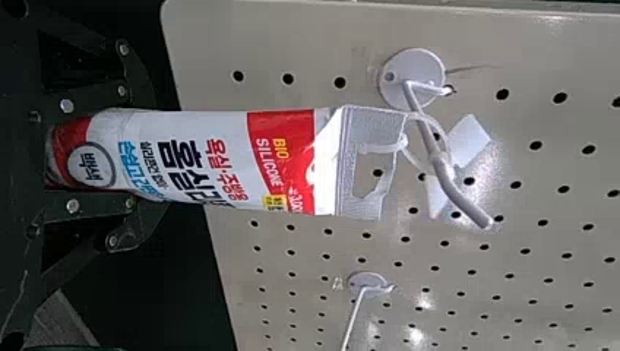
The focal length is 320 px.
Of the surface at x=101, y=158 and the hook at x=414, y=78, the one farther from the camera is the hook at x=414, y=78.
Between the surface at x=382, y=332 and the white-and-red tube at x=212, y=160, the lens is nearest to the white-and-red tube at x=212, y=160.
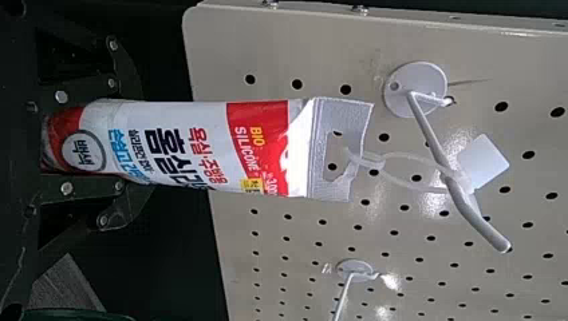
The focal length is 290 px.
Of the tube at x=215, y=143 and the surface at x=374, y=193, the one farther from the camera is the surface at x=374, y=193.
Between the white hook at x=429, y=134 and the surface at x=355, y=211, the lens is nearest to the white hook at x=429, y=134.
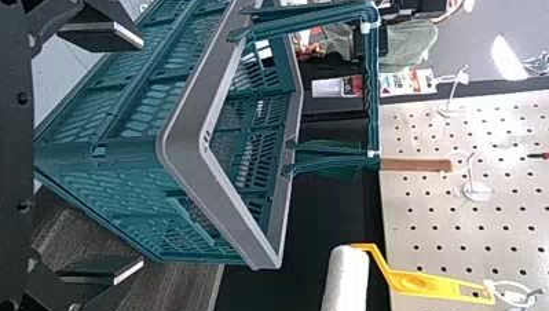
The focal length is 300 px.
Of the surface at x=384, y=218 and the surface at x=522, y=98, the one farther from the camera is the surface at x=522, y=98.
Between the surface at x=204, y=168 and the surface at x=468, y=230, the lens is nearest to the surface at x=204, y=168.
